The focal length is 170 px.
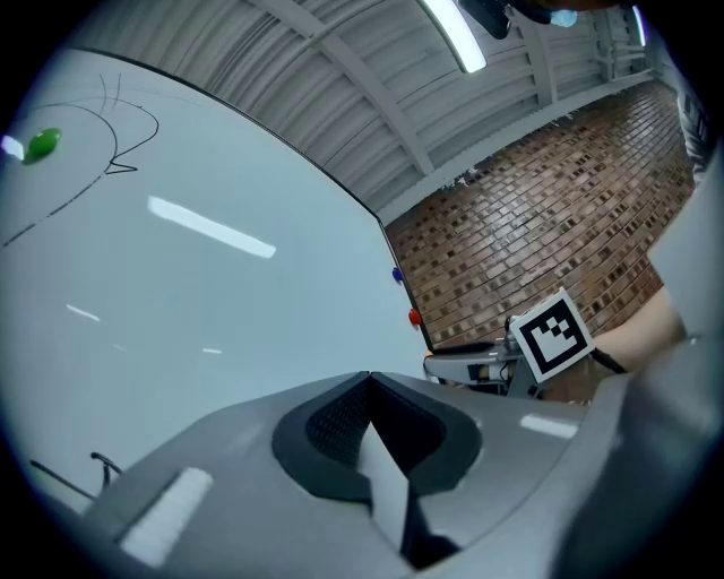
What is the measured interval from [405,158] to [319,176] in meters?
1.481

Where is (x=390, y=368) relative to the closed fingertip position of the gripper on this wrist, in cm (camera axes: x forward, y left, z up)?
(5.3, -1.9, -2.7)

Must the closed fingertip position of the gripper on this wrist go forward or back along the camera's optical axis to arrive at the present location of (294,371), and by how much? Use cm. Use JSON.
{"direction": "back", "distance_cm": 1.9}

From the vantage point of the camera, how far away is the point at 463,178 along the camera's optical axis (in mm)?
1055

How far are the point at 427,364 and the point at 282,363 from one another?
0.193 meters

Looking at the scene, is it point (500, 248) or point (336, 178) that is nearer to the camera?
point (500, 248)

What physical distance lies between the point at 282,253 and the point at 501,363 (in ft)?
0.792

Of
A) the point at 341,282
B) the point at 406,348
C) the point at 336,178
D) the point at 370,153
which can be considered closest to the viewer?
the point at 341,282

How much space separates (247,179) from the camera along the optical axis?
13.7 centimetres

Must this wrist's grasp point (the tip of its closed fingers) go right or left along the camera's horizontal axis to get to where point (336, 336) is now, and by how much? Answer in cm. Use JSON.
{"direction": "left", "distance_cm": 3.0}

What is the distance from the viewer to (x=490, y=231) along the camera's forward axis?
33.56 inches

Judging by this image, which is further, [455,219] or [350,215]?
[455,219]

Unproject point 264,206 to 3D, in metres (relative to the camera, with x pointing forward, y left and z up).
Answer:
(0.140, 0.095, 0.078)

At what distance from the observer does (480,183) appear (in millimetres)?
955

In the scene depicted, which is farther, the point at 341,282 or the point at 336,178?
the point at 336,178

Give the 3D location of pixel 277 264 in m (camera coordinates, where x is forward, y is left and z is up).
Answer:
(0.123, 0.066, 0.019)

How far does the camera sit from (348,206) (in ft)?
1.096

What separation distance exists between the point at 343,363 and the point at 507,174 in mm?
1480

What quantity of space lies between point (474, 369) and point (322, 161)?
5.426ft

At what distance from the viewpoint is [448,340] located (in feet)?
2.774

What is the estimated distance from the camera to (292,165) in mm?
233

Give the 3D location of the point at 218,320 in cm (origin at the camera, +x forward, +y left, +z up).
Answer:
(7.2, 7.5, -1.7)

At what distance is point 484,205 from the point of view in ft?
2.971

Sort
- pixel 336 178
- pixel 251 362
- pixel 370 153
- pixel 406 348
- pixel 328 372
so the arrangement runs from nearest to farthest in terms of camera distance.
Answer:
pixel 251 362 → pixel 328 372 → pixel 406 348 → pixel 370 153 → pixel 336 178

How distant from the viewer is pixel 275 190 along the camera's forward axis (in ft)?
0.543

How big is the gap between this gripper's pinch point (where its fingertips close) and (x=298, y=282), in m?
0.087

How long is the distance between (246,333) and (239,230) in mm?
78
